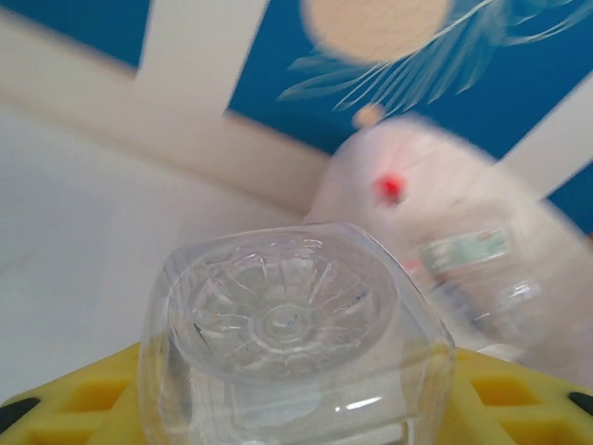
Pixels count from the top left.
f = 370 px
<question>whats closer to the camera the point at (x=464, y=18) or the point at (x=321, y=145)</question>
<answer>point at (x=464, y=18)</answer>
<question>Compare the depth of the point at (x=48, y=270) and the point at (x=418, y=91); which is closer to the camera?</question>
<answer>point at (x=48, y=270)</answer>
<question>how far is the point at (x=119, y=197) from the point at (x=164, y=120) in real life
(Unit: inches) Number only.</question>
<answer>5.2</answer>
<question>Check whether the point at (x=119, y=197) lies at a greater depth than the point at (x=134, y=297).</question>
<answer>yes</answer>
